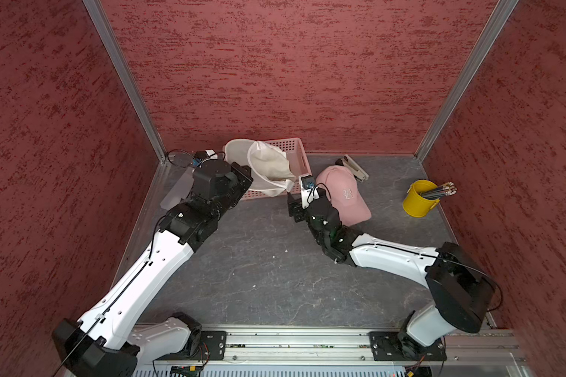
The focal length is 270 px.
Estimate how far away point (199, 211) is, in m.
0.53
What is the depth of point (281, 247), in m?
0.94
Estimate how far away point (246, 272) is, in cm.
89.2
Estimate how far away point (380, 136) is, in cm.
119.5
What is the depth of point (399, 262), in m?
0.52
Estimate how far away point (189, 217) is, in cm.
49.6
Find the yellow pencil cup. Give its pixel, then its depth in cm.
(415, 205), 97.1 cm
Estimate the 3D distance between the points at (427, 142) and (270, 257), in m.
0.85
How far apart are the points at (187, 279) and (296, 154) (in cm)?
66.9
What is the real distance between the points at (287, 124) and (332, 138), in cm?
21.9
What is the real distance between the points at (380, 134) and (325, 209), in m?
0.70
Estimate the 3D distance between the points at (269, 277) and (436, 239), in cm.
62.1
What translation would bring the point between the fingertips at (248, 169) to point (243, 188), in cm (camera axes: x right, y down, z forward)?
-0.1, 4.8, -9.2
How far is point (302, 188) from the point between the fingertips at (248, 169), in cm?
15.4
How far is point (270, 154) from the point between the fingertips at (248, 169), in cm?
15.9
